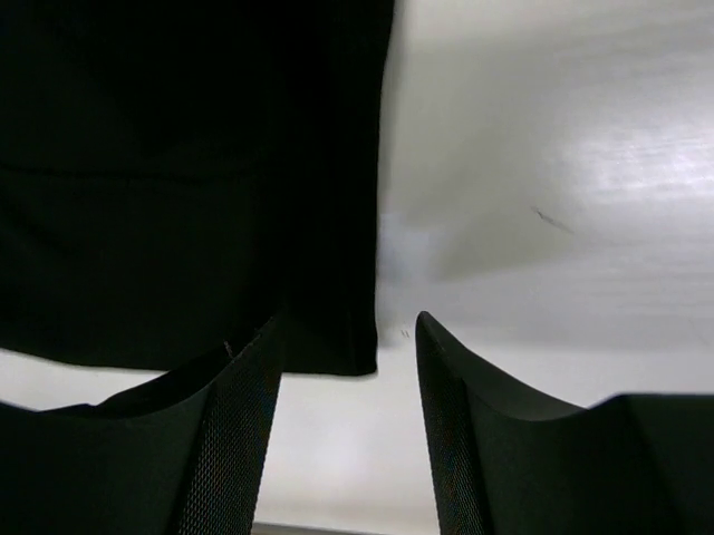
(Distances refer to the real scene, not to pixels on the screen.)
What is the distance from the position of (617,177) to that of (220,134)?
0.396 ft

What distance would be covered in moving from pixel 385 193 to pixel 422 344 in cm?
5.0

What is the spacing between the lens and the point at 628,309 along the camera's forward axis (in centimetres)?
15.4

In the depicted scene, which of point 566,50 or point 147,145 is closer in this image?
point 566,50

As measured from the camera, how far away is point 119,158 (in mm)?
148

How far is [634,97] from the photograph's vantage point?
4.47 inches

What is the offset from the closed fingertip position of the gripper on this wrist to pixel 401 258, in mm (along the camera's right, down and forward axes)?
(18, -21, 7)

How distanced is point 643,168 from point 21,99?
0.630ft

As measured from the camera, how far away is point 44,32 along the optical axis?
126mm

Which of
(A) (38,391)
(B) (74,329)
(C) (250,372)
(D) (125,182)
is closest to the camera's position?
(C) (250,372)

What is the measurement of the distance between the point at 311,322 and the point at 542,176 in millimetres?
103

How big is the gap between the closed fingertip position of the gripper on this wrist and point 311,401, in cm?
8.7

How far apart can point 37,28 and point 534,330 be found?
0.621 feet

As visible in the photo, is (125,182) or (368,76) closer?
(368,76)

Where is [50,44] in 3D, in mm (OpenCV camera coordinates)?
(-93, -65, 127)

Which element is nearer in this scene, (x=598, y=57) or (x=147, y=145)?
(x=598, y=57)

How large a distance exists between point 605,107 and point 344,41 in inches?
2.84

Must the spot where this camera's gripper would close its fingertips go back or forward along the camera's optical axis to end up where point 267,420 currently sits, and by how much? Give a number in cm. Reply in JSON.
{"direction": "back", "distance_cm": 2.6}

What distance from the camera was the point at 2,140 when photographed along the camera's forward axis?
0.151 meters

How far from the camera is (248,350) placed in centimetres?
10.6

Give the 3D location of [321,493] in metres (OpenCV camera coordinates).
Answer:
(-0.029, 0.145, 0.275)

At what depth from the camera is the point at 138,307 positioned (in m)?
0.191

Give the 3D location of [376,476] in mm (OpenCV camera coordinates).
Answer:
(5, 122, 251)

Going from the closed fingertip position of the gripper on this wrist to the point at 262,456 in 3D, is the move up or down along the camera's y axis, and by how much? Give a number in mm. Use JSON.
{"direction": "down", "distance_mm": 33}

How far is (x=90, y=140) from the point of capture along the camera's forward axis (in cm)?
14.5

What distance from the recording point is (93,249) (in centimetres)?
17.7

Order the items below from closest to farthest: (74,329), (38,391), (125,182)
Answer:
(125,182) → (74,329) → (38,391)
